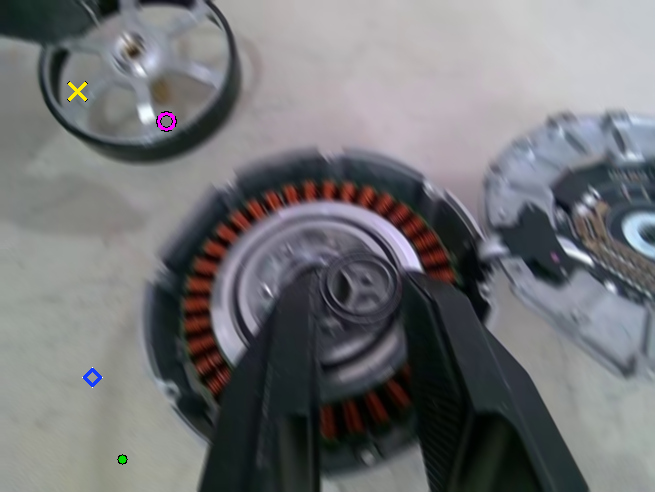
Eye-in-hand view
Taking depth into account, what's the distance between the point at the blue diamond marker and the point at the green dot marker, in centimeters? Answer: approx. 2.7 cm
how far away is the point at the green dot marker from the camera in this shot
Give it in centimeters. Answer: approx. 11.1 cm
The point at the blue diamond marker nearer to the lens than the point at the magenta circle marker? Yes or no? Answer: yes
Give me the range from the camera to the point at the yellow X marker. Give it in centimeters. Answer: approx. 18.0 cm
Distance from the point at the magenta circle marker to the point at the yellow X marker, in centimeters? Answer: approx. 4.8 cm
